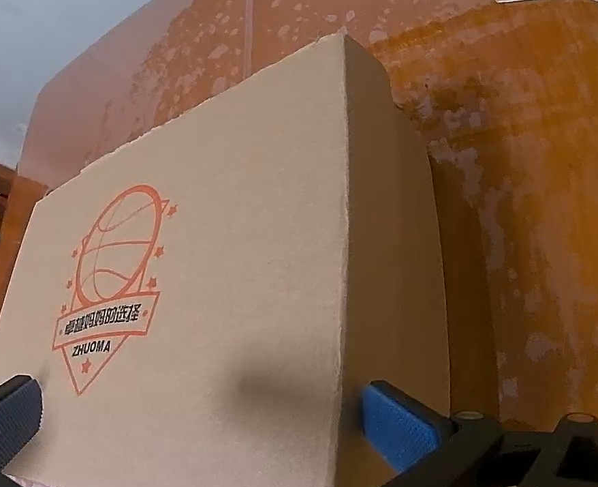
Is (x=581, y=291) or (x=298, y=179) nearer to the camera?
(x=298, y=179)

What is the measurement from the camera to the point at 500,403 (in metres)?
0.248

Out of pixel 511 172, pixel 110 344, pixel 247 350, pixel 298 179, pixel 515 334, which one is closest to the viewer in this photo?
pixel 247 350

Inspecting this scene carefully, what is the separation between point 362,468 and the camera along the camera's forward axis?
145 millimetres

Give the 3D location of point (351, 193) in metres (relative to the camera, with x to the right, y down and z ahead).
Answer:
(0.019, -0.018, 0.182)

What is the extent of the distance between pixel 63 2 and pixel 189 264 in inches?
55.98

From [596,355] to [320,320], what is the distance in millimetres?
167

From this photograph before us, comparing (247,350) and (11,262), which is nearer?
(247,350)

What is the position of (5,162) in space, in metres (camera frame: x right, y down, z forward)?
(-1.322, -0.388, 2.010)

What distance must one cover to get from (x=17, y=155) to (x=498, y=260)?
2261mm

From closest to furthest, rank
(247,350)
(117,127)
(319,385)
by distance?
(319,385)
(247,350)
(117,127)

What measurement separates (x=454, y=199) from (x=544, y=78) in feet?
0.342

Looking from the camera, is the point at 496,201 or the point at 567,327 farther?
the point at 496,201

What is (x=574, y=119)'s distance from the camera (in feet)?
0.895

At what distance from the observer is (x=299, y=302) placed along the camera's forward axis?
172mm

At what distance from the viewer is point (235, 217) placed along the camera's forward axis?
209 millimetres

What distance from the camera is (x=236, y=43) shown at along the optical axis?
0.488 metres

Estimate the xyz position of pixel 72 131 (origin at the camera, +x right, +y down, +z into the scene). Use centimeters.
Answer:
(-31.3, -16.1, 64.8)

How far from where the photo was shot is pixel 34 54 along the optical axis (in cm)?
145.4

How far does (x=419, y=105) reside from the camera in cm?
34.1

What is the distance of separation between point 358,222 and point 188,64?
41.8 cm

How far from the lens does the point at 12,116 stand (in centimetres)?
178.7

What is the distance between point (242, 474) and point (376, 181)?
0.400ft
